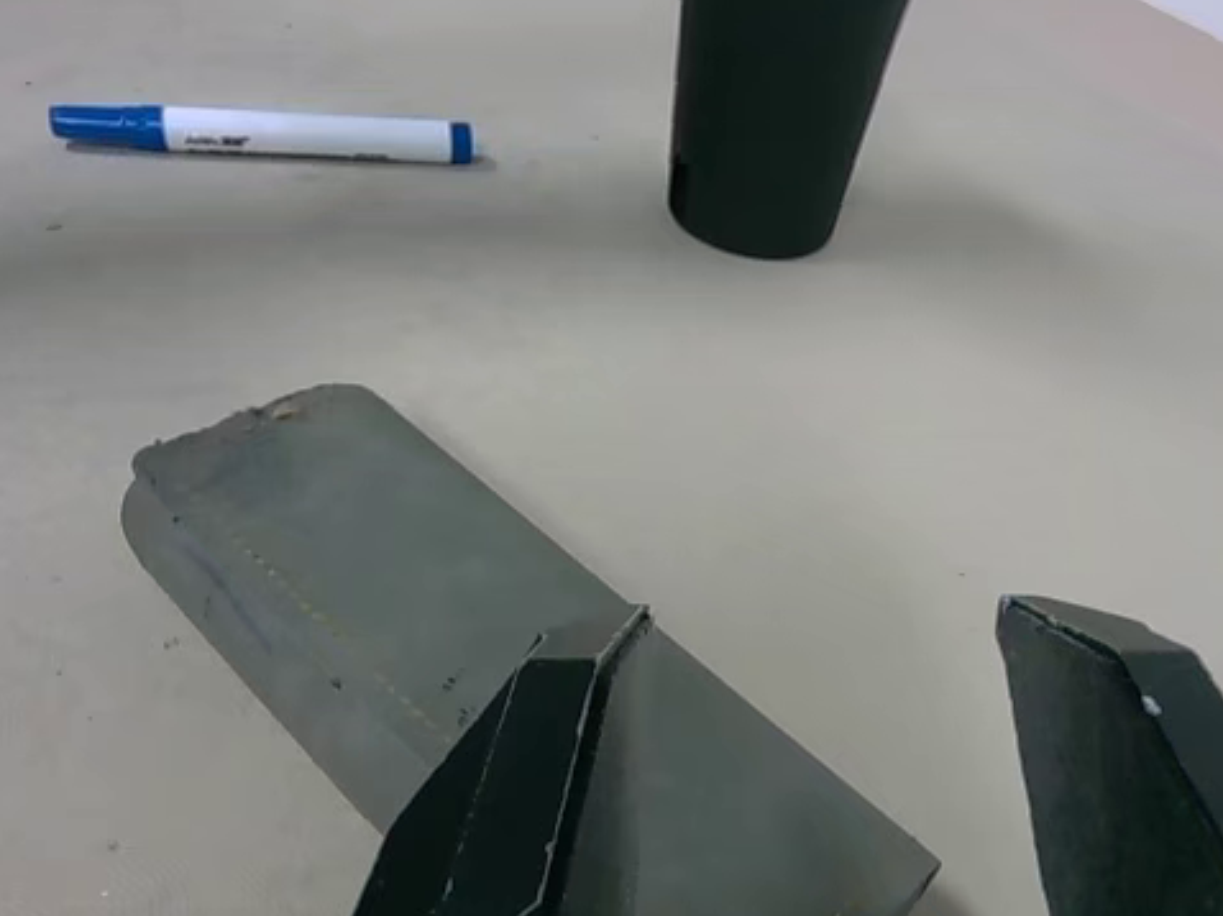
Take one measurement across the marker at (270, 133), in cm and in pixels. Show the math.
Real span ≈ 12.3 cm
Opposite edges: (49, 123), (471, 143)
Span in the image = √((471 − 49)² + (143 − 123)²) = 422 px
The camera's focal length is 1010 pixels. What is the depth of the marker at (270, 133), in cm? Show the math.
Distance from the camera = focal length × real span / span in the image = 1010 × 12.3 / 422 = 29.4 cm
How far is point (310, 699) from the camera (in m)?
0.171
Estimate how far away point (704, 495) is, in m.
0.238
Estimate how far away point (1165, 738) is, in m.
0.070
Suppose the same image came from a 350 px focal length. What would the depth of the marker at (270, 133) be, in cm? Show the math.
Distance from the camera = focal length × real span / span in the image = 350 × 12.3 / 422 = 10.2 cm
